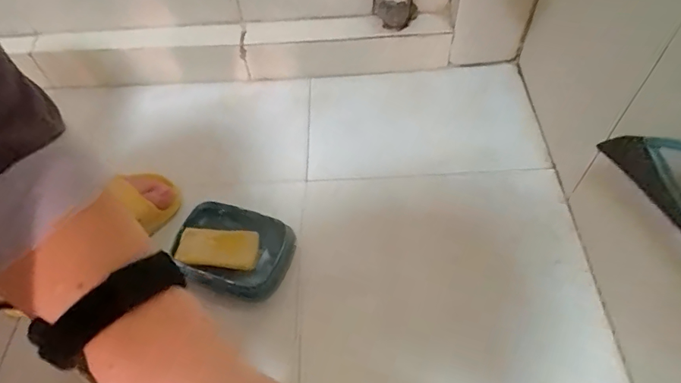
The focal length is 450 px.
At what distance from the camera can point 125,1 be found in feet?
2.402

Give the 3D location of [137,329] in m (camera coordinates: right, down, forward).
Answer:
(-0.105, 0.071, 0.231)

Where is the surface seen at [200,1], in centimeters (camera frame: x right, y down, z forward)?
(-23.5, -32.0, 75.5)

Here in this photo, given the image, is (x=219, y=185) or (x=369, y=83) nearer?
(x=219, y=185)

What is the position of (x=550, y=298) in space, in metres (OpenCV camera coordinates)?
(0.236, 0.121, 0.506)

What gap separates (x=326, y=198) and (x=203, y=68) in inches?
14.95

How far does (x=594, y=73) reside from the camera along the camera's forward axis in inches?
28.53

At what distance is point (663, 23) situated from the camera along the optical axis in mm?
586

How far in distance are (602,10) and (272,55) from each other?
20.24 inches

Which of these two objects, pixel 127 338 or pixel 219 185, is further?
pixel 219 185

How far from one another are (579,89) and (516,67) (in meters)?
0.111

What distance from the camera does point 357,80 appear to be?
787 millimetres

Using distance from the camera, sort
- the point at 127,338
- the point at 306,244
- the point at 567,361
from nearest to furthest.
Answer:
the point at 127,338 < the point at 567,361 < the point at 306,244

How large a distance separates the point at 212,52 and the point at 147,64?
4.61 inches

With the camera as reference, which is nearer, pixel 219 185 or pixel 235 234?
pixel 235 234

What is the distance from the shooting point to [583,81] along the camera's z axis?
75.1cm

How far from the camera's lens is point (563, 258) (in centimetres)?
52.0

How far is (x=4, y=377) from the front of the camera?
0.514m

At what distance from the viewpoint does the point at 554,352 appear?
47.2 cm

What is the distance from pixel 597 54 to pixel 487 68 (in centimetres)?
17.5

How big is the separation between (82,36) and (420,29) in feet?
1.834

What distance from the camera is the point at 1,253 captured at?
229mm

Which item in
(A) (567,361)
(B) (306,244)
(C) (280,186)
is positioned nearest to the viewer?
(A) (567,361)
